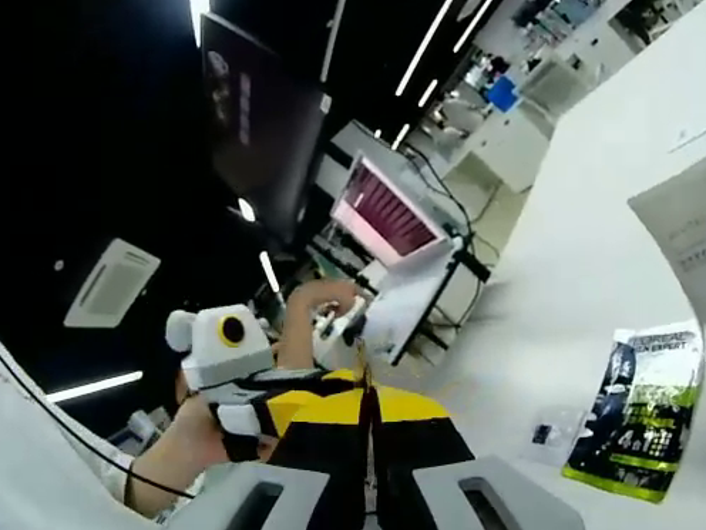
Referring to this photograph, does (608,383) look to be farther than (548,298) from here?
No

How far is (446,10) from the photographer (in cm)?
353.9

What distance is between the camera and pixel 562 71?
1.20 m

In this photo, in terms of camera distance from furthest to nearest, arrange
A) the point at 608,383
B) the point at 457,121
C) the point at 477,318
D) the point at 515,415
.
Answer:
1. the point at 457,121
2. the point at 477,318
3. the point at 515,415
4. the point at 608,383

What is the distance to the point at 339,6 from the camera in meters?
2.14

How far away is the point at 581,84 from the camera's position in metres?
1.17

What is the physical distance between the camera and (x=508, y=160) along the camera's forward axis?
2421 mm

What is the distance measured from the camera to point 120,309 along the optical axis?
91.03 inches

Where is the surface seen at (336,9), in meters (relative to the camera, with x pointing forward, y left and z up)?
(2.210, 0.207, 2.544)

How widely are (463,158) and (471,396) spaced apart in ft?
10.42

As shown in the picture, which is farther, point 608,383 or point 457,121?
point 457,121

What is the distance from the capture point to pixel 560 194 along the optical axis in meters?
0.55

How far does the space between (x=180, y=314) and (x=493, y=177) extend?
145.12 inches

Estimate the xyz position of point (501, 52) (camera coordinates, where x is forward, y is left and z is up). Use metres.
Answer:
(3.951, -2.634, 3.852)

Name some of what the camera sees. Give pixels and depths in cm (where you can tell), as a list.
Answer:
- dark green sachet [639, 408]
- open laptop [396, 221]: 62.0 cm
- white tube [695, 257]
- small clear packet [545, 435]

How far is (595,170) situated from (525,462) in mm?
559

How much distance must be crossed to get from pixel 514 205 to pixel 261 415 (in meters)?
3.13

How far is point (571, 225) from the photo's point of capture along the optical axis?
1.440 feet
